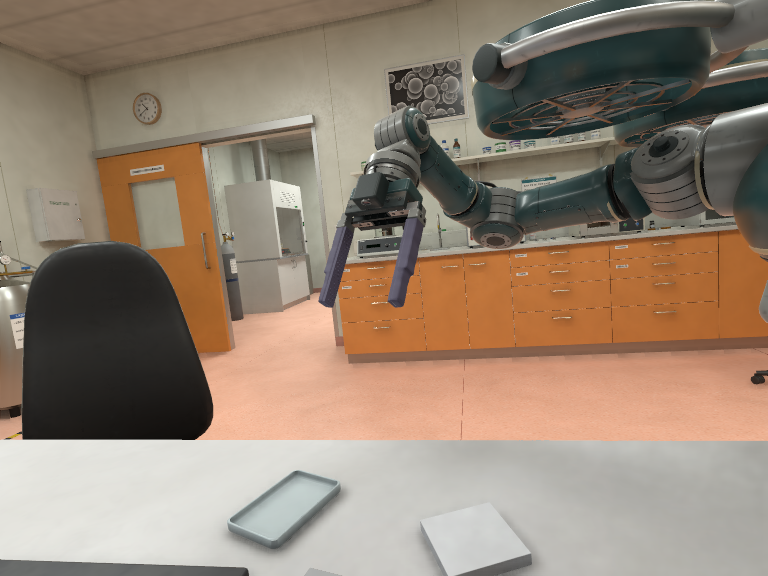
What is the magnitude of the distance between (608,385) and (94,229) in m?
4.874

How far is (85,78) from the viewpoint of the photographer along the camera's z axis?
4.408 meters

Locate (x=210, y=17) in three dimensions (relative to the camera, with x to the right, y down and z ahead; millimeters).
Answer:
(-1457, -2272, 3572)

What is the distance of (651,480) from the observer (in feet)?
1.523

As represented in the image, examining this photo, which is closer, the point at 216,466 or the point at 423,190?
the point at 216,466

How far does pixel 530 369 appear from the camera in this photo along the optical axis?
3021 millimetres

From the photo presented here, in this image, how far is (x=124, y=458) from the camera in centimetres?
64.3

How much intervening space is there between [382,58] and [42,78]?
3181 mm

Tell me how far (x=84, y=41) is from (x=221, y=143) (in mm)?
1347

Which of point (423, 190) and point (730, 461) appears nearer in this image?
point (730, 461)

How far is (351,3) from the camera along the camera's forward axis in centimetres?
357.5

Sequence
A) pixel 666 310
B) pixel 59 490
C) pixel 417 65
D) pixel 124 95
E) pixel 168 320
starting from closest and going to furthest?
pixel 59 490 → pixel 168 320 → pixel 666 310 → pixel 417 65 → pixel 124 95

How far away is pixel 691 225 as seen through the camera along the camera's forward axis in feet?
10.195

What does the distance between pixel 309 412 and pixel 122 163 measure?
351.1 centimetres

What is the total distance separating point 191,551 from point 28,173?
465.7 centimetres

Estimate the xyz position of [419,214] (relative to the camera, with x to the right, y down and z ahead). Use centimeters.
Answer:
(3.9, -8.0, 46.2)

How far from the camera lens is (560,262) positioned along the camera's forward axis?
3.103m

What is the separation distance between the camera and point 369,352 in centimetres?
348.9

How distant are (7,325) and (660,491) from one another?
12.894 feet

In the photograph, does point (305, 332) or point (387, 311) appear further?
point (305, 332)

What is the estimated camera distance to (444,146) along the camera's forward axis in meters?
3.629

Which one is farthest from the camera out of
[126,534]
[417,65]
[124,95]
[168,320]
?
[124,95]

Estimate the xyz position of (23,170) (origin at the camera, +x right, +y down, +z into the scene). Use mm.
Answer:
(-3169, -1033, 3739)
